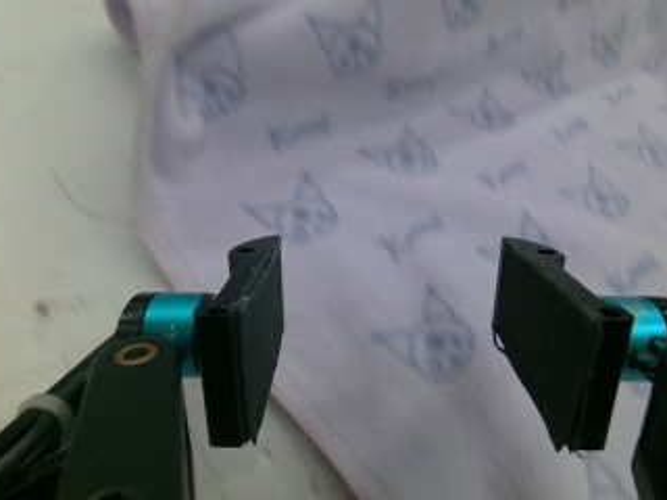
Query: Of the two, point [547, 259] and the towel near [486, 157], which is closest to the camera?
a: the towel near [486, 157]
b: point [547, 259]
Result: b
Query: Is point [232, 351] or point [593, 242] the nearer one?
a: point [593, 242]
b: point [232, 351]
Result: b
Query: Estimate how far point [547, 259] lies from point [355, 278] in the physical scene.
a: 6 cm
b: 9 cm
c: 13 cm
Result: a
